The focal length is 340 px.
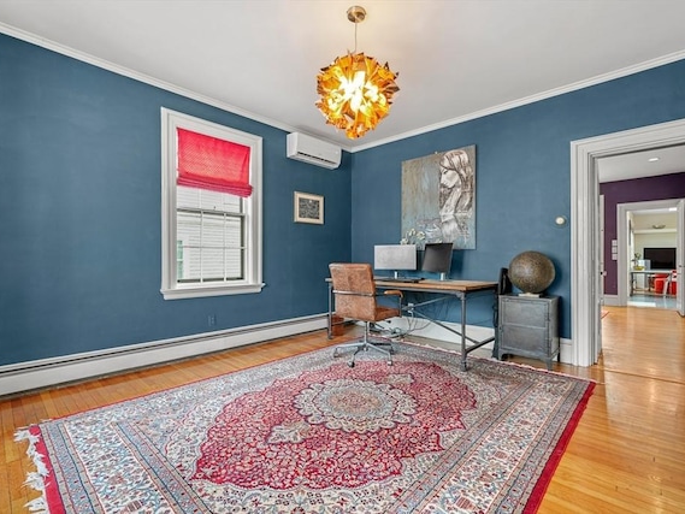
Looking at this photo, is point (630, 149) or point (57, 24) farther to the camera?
point (630, 149)

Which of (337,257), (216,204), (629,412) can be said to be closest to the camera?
(629,412)

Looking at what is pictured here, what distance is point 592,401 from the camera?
241 centimetres

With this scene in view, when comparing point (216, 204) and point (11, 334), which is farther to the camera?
point (216, 204)

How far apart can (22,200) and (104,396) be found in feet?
5.38

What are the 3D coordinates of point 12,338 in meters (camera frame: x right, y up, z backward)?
(-2.50, -0.62, -2.59)

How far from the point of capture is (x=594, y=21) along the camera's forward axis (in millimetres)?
2376

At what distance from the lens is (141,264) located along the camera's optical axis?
3230 millimetres

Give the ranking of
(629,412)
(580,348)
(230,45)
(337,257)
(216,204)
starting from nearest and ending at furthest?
(629,412) < (230,45) < (580,348) < (216,204) < (337,257)

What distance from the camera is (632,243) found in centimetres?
1186

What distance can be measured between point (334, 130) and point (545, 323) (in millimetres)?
3476

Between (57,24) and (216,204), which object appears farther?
(216,204)

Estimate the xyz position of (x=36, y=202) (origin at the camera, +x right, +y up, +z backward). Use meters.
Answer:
(-2.41, 0.43, -2.69)

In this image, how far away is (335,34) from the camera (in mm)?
2537

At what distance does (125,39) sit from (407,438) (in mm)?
3536

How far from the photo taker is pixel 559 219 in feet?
11.0

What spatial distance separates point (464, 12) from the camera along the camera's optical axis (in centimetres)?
229

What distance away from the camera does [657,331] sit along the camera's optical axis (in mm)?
4610

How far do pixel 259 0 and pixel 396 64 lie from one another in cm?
126

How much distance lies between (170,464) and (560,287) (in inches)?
142

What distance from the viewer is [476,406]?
91.0 inches

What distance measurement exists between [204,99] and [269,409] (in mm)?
3237

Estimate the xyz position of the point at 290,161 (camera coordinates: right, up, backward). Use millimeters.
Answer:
(-693, 1279, -4520)
